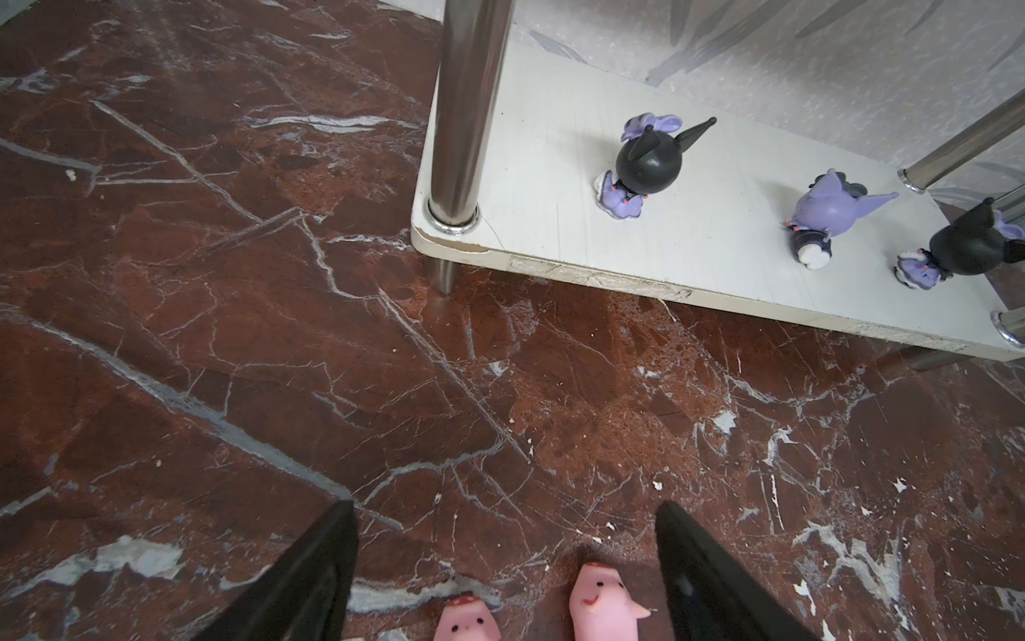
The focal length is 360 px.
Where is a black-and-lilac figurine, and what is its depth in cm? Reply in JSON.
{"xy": [649, 161], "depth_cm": 19.5}
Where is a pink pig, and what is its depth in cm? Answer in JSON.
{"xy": [606, 612], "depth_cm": 16.8}
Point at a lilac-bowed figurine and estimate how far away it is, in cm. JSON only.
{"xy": [920, 268], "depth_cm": 27.2}
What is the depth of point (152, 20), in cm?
28.3
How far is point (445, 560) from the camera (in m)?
0.182
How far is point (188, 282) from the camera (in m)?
0.207
